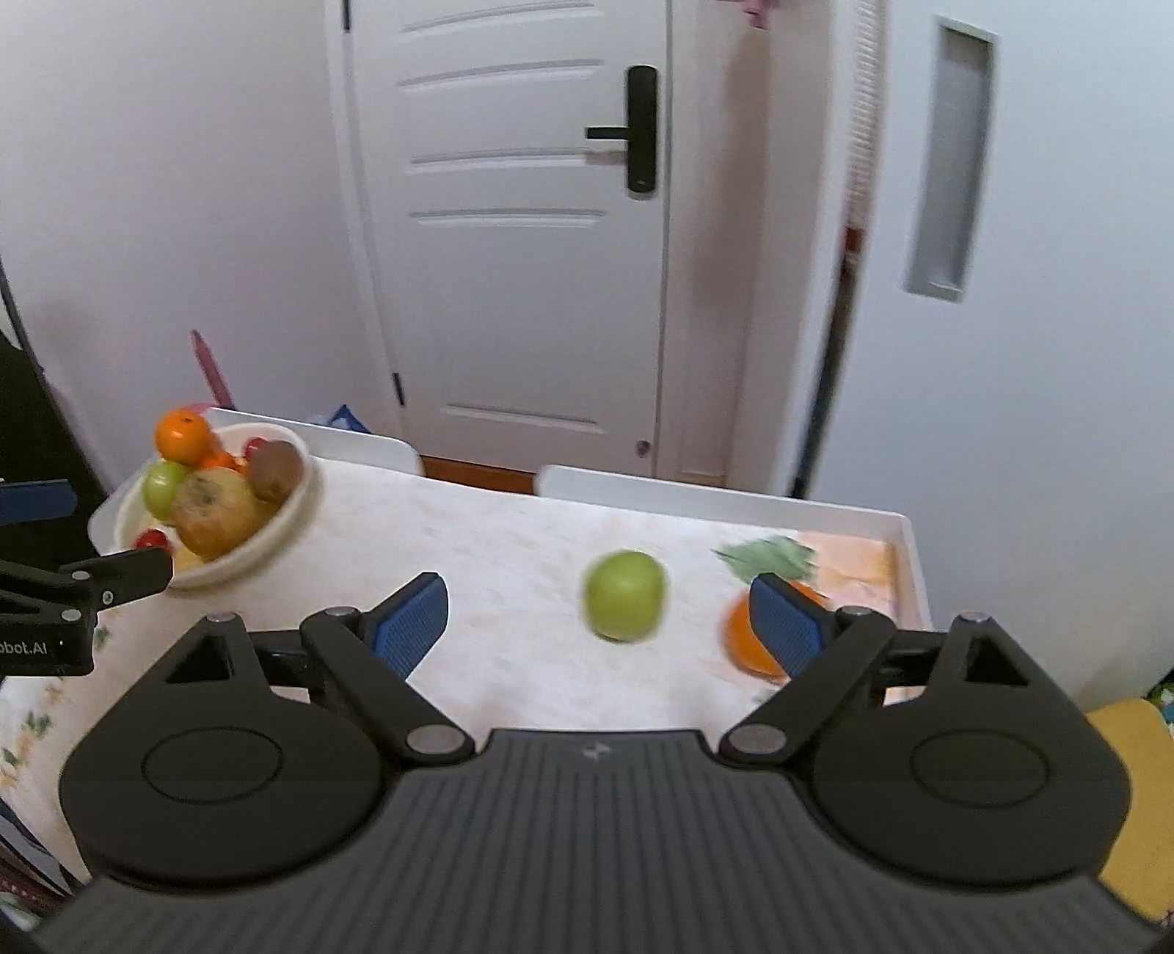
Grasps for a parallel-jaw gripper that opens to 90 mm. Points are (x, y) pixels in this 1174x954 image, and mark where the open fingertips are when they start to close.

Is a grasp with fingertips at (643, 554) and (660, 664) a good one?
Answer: Yes

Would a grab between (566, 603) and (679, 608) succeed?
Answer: Yes

